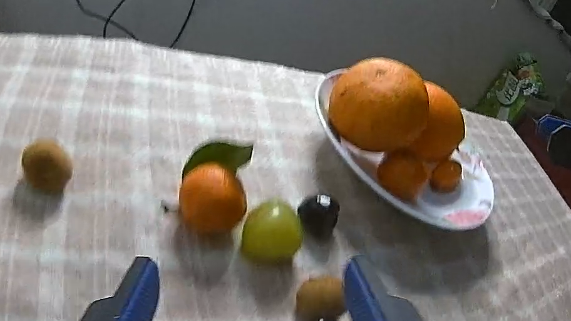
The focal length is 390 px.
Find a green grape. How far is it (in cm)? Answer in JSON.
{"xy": [272, 229], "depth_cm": 19.6}
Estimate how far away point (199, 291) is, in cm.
18.3
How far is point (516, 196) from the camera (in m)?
0.368
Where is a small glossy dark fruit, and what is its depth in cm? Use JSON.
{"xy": [317, 213], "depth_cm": 22.5}
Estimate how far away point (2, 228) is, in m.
0.164
